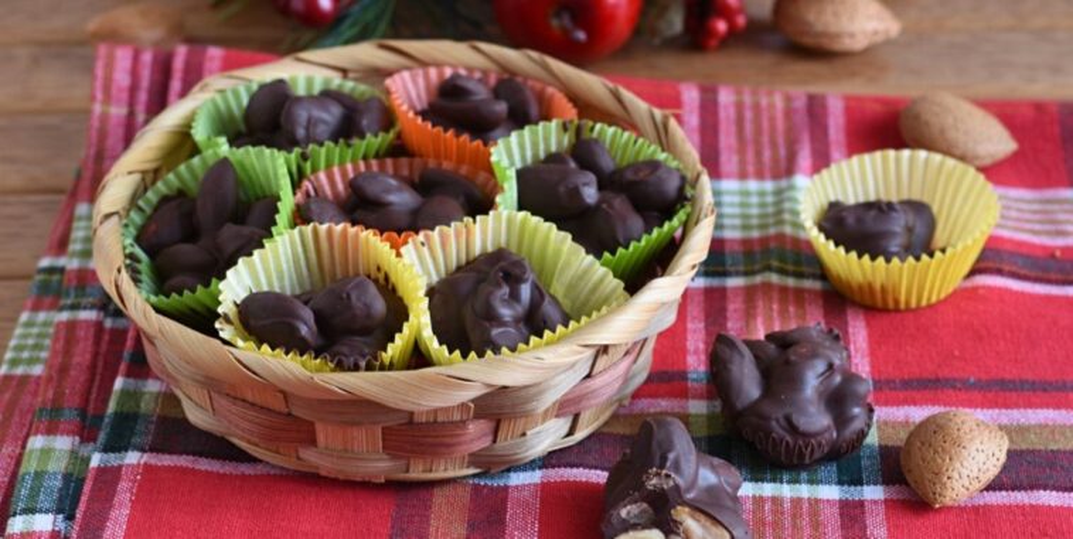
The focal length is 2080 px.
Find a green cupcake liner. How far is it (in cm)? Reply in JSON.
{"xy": [299, 160], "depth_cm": 58.4}
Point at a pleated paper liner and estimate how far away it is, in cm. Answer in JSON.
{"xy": [540, 253], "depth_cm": 55.7}
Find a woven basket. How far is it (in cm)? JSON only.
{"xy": [421, 398], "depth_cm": 50.2}
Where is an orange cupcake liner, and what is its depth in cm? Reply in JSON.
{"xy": [394, 167], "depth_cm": 59.2}
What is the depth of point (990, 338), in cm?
59.1
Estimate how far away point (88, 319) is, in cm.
59.9
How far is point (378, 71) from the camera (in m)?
0.632
